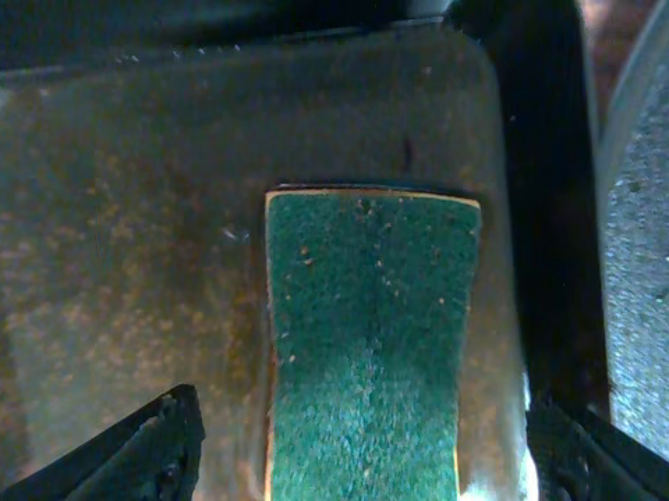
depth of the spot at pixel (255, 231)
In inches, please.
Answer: Roughly 5.3 in.
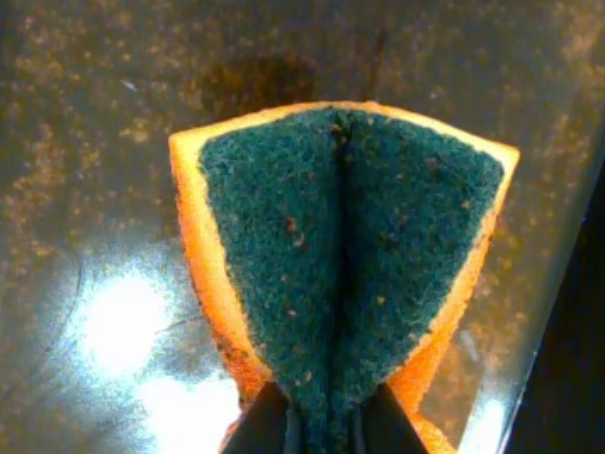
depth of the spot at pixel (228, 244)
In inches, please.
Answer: Roughly 3.3 in.
